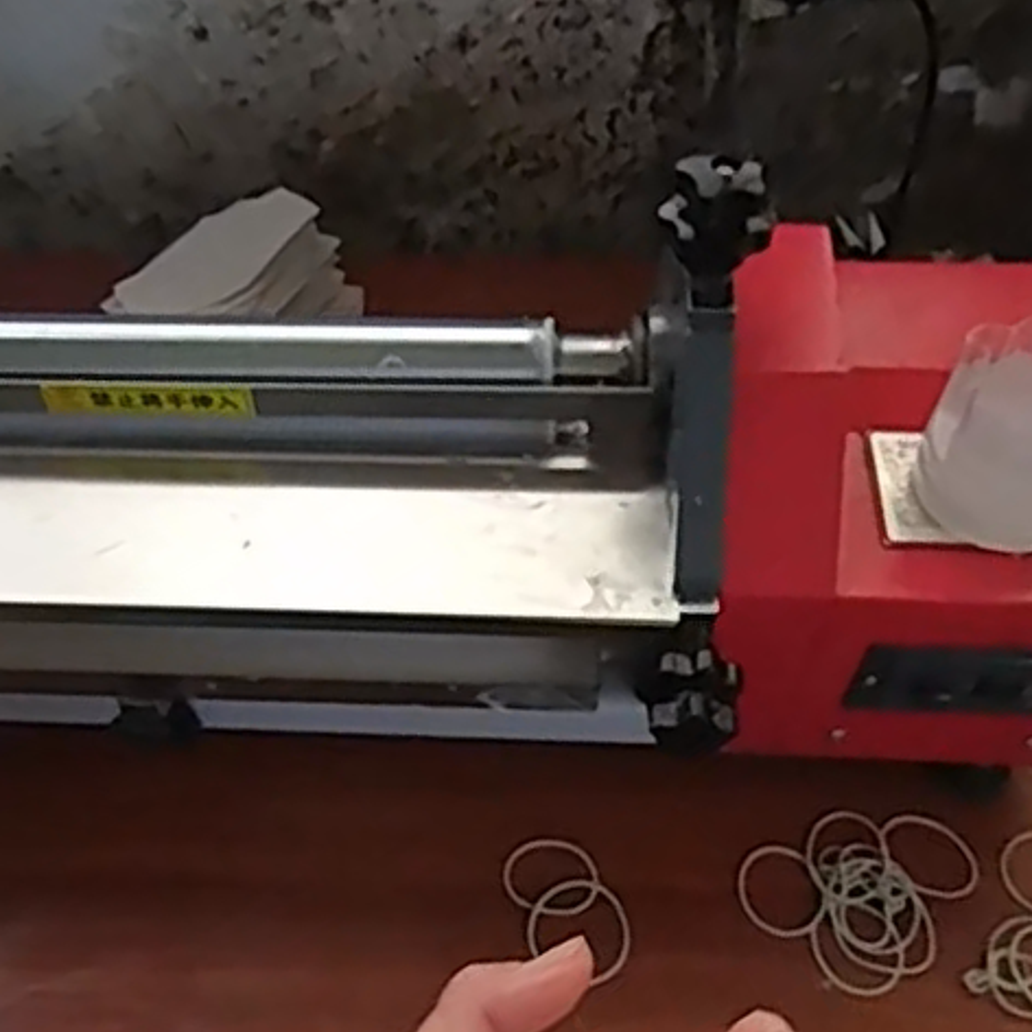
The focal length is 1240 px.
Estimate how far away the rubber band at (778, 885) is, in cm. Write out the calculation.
Endpoints: (779, 842), (779, 939)
True size: about 5.1 cm
Size in the image = 939 - 842 = 97 px
Depth = focal length * true size / size in the image = 1240 * 5.1 / 97 = 65.2 cm
